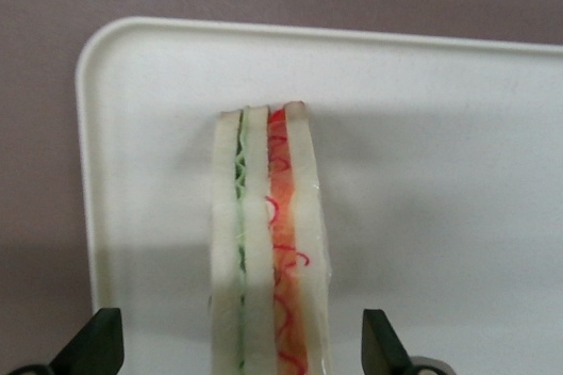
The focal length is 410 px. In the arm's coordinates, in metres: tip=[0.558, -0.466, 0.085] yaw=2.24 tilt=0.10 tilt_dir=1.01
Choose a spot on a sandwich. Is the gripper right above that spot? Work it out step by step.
Sandwich: at (268, 262)
Spot straight below the gripper: (245, 314)
Error right in the picture ~ 0.009 m
Error up in the picture ~ 0.023 m
Picture right, in the arm's axes = (cos(yaw), sin(yaw)) = (cos(2.24), sin(2.24)) = (-0.620, 0.784)
Picture up, in the arm's axes = (-sin(yaw), cos(yaw)) = (-0.784, -0.620)
Move = error right * picture right + error up * picture up = 0.009 * (-0.620, 0.784) + 0.023 * (-0.784, -0.620) = (-0.024, -0.007) m
New position = tip + move = (0.558, -0.466) + (-0.024, -0.007) = (0.534, -0.473) m
Length of the move = sqrt((-0.024)**2 + (-0.007)**2) = 0.025 m
Lined up (within 0.02 m)? 0.025 >= 0.02, so no
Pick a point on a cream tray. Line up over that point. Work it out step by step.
Cream tray: at (444, 189)
Spot straight below the gripper: (245, 314)
Error right in the picture ~ 0.114 m
Error up in the picture ~ 0.025 m
Picture right, in the arm's axes = (cos(yaw), sin(yaw)) = (cos(2.24), sin(2.24)) = (-0.620, 0.784)
Picture up, in the arm's axes = (-sin(yaw), cos(yaw)) = (-0.784, -0.620)
Move = error right * picture right + error up * picture up = 0.114 * (-0.620, 0.784) + 0.025 * (-0.784, -0.620) = (-0.090, 0.074) m
New position = tip + move = (0.558, -0.466) + (-0.090, 0.074) = (0.468, -0.392) m
Length of the move = sqrt((-0.090)**2 + 0.074**2) = 0.117 m
Lined up before moving (within 0.02 m)? 0.117 >= 0.02, so no
